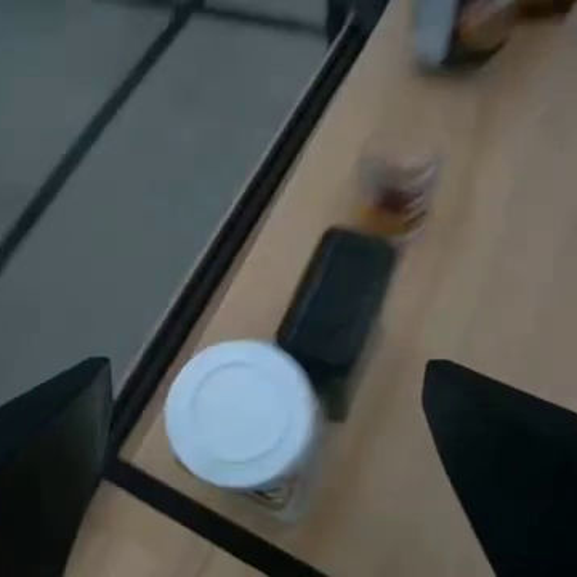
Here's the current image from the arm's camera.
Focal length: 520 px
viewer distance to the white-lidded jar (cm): 15.3
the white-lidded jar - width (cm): 4.5
